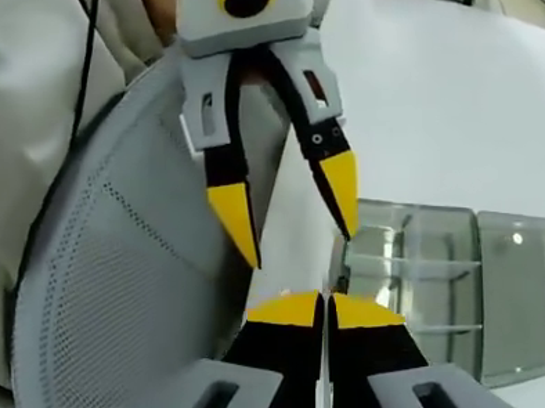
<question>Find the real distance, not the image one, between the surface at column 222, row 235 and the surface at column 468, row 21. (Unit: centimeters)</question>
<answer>Just about 66.7 cm.</answer>
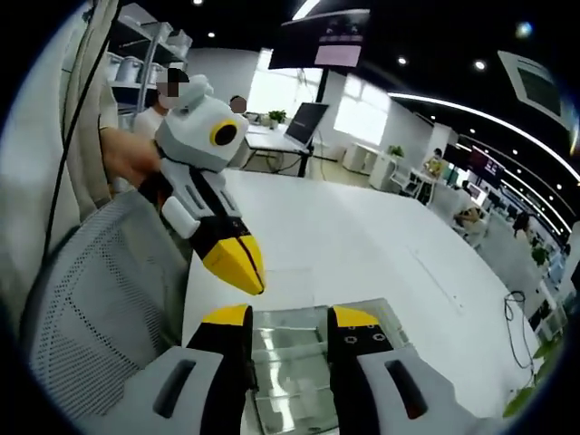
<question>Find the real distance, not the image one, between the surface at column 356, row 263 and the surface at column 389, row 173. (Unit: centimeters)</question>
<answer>Just about 358.1 cm.</answer>
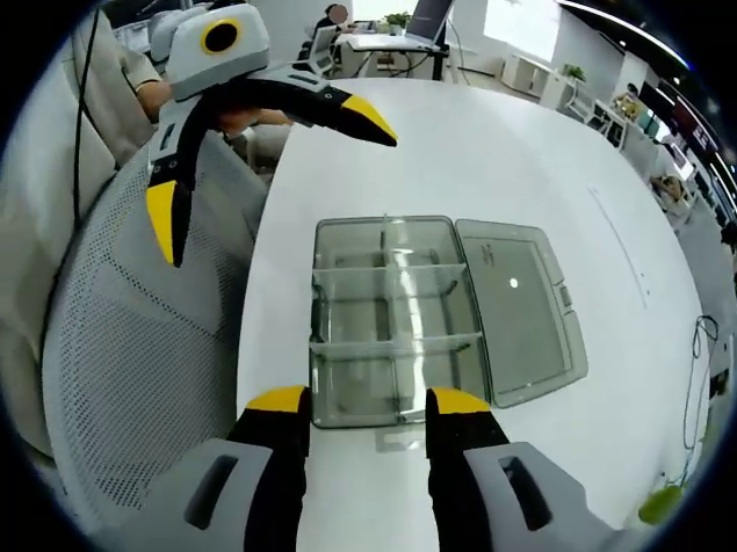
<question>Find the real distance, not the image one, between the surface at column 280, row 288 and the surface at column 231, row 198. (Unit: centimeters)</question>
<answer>Just about 13.9 cm.</answer>
